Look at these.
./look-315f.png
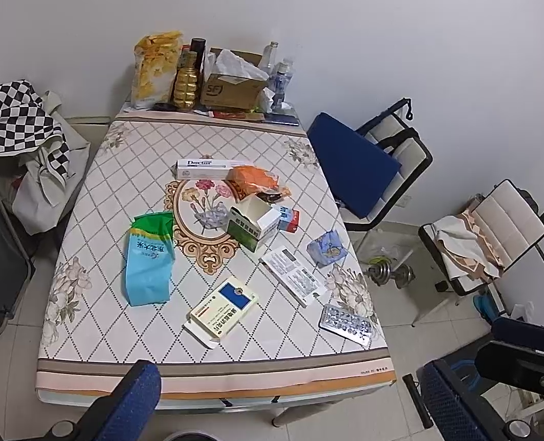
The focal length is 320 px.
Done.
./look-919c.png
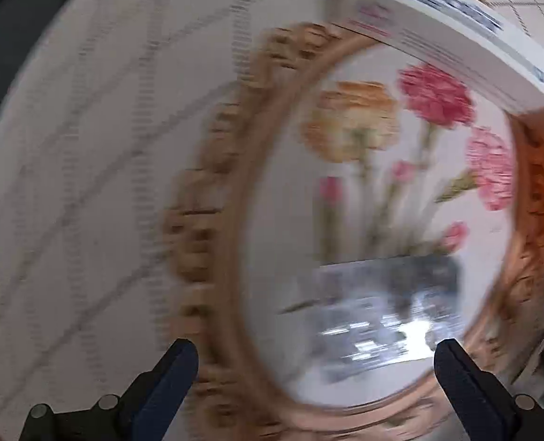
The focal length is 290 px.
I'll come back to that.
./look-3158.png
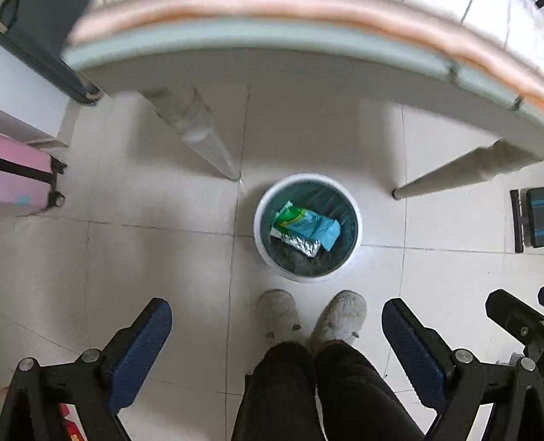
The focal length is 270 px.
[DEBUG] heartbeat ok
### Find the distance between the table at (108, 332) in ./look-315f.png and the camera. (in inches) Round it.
Its depth is about 19 in.

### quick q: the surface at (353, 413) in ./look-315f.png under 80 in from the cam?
yes

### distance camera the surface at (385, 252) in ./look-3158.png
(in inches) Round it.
Somewhere near 35 in.

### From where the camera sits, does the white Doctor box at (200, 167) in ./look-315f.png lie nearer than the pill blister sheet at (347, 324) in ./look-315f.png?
no

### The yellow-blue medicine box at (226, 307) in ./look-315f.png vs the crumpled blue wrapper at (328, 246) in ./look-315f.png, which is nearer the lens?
It's the yellow-blue medicine box.

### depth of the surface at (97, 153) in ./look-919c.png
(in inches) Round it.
About 8 in.

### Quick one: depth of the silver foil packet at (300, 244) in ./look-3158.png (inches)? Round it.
Approximately 28 in.

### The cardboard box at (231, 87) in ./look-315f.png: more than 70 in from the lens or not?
no

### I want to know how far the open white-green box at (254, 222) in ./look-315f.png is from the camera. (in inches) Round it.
Around 26 in.

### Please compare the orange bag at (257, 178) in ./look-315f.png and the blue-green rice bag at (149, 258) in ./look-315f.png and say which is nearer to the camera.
The blue-green rice bag is closer to the camera.

